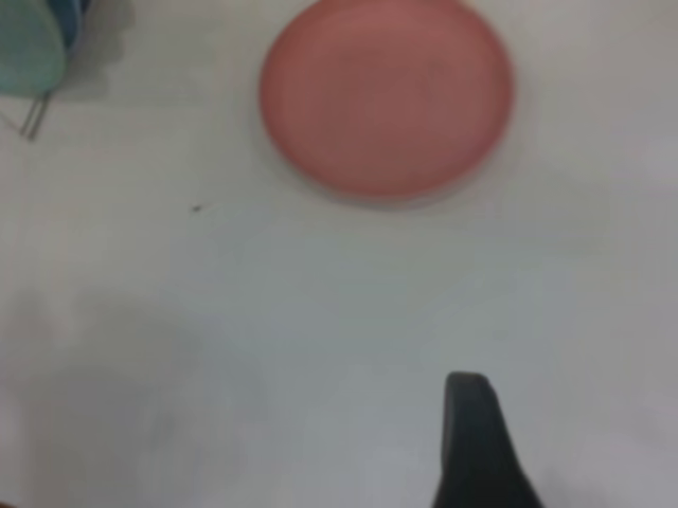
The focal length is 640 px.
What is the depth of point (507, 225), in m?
0.47
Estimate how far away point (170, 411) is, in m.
0.45
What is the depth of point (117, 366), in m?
0.47
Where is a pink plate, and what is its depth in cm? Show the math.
Pixel: (386, 97)
Edge pixels: (260, 100), (513, 100)
Apparent size = 513 − 260 = 253 px
True size ≈ 19.8 cm
Distance from the camera = focal length × true size / apparent size = 640 × 19.8 / 253 = 50.1 cm
